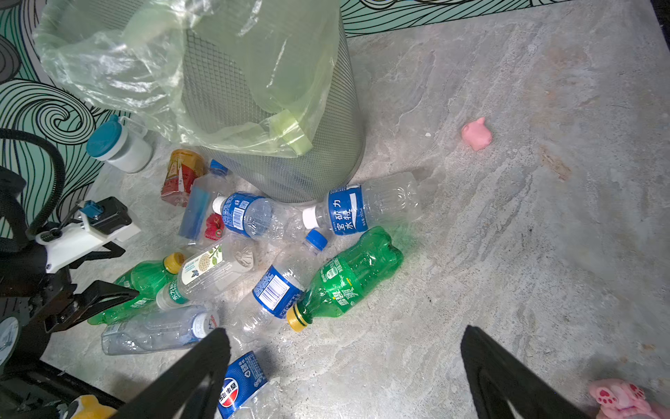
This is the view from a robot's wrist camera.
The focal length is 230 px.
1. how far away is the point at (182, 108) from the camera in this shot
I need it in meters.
~0.145m
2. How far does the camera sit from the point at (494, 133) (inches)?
~13.9in
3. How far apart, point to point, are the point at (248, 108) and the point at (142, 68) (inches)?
~2.6in
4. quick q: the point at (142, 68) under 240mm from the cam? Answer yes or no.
yes
